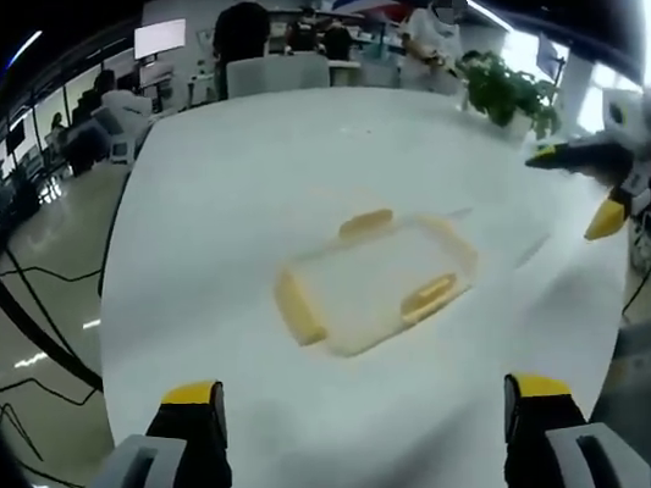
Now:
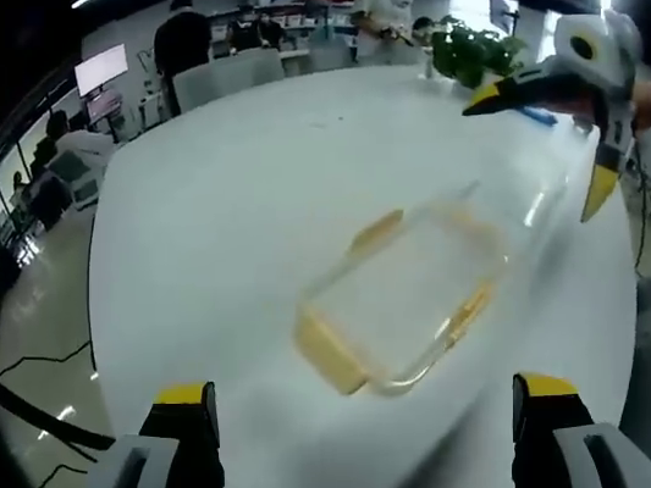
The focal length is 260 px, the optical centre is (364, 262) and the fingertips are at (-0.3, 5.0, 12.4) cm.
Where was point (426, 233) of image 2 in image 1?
[413, 238]
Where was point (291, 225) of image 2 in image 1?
[298, 208]
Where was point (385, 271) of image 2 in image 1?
[365, 257]
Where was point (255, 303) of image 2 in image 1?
[250, 260]
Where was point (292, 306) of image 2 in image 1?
[278, 267]
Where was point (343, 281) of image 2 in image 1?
[329, 258]
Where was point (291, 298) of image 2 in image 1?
[279, 261]
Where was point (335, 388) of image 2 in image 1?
[296, 338]
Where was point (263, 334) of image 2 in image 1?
[249, 284]
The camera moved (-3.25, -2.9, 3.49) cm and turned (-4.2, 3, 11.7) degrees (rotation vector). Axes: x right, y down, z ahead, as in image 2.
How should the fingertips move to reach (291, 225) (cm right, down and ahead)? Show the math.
Same point in image 1: (298, 208)
Lens distortion: small
With the camera's turn undone = (298, 208) rotated by (4.2, -3, -11.7) degrees = (270, 203)
Shift in y = 203 - 225 = -22 px
Pixels from centre = 203 - 262 = -59 px
Depth = (focal length * move down - pixels from centre * move ahead) / shift = (260 * (-2.9) - (-59) * 3.49) / (-22) = (-754 - (-205.91)) / (-22) = -548.09 / (-22) = 24.9 cm
Right of the camera: about -7.3 cm
Down from the camera: about -3.8 cm
From the fingertips = (right, down, depth) - fingertips = (-7.3, -3.8, 24.9) - (-0.3, 5.0, 12.4) = (-7.0, -8.8, 12.5) cm
Between the fingers? no
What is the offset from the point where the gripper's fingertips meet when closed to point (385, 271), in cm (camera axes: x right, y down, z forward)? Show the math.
Same point in image 1: (365, 257)
Lens distortion: small
With the camera's turn undone = (365, 257) rotated by (4.2, -3, -11.7) degrees = (348, 239)
Shift in x = 348 - 385 = -37 px
Pixels from centre = 348 - 364 = -16 px
Depth = (focal length * move right - pixels from centre * move ahead) / shift = (260 * (-3.25) - (-16) * 3.49) / (-37) = (-845 - (-55.84)) / (-37) = -789.16 / (-37) = 21.3 cm
Right of the camera = (x - centre x) * depth / focal length = (385 - 364) * 21.3 / 260 = 1.7 cm
Down from the camera = (y - centre y) * depth / focal length = (271 - 262) * 21.3 / 260 = 0.7 cm
From the fingertips = (right, down, depth) - fingertips = (1.7, 0.7, 21.3) - (-0.3, 5.0, 12.4) = (2.0, -4.3, 8.9) cm
Between the fingers? no
